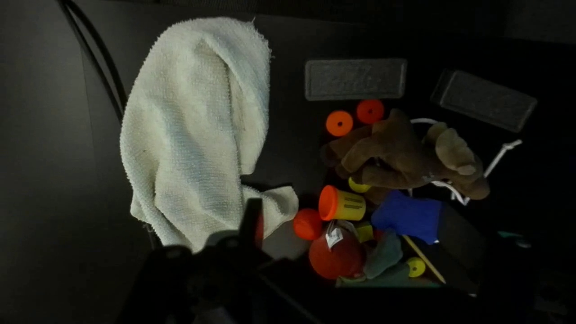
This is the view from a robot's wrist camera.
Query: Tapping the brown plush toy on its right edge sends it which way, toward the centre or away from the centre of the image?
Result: toward the centre
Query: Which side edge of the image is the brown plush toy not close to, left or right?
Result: left
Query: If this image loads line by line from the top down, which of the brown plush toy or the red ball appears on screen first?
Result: the brown plush toy
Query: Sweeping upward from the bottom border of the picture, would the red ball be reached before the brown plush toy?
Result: yes
